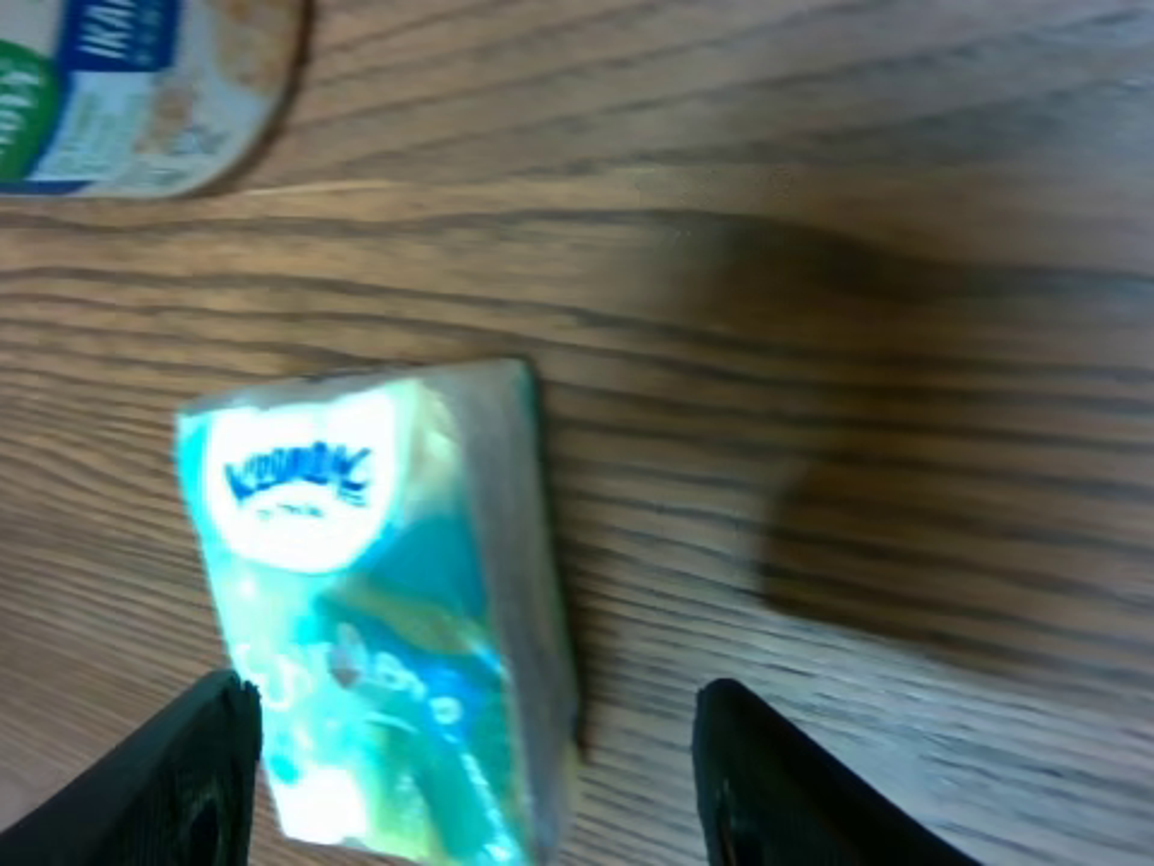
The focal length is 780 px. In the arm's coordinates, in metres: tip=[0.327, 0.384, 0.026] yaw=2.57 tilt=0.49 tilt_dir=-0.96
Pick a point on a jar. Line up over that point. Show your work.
Jar: at (1, 97)
Spot straight below the gripper: (545, 651)
Offset right in the picture ≈ -0.057 m
Offset up in the picture ≈ 0.072 m
Picture right, in the arm's axes = (cos(yaw), sin(yaw)) = (cos(2.57), sin(2.57)) = (-0.841, 0.541)
Picture up, in the arm's axes = (-sin(yaw), cos(yaw)) = (-0.541, -0.841)
Move = offset right × picture right + offset up × picture up = -0.057 × (-0.841, 0.541) + 0.072 × (-0.541, -0.841) = (0.009, -0.091) m
Goal = tip + move = (0.327, 0.384) + (0.009, -0.091) = (0.336, 0.293) m
Distance to move = √(0.009² + (-0.091)²) = 0.091 m
Lined up before moving (within 0.02 m)? 0.091 ≥ 0.02, so no
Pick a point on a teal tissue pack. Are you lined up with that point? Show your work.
Teal tissue pack: at (359, 477)
Spot straight below the gripper: (545, 651)
Offset right in the picture ≈ -0.022 m
Offset up in the picture ≈ 0.025 m
Picture right, in the arm's axes = (cos(yaw), sin(yaw)) = (cos(2.57), sin(2.57)) = (-0.841, 0.541)
Picture up, in the arm's axes = (-sin(yaw), cos(yaw)) = (-0.541, -0.841)
Move = offset right × picture right + offset up × picture up = -0.022 × (-0.841, 0.541) + 0.025 × (-0.541, -0.841) = (0.005, -0.033) m
Goal = tip + move = (0.327, 0.384) + (0.005, -0.033) = (0.332, 0.351) m
Distance to move = √(0.005² + (-0.033)²) = 0.033 m
Lined up (within 0.02 m)? 0.033 ≥ 0.02, so no
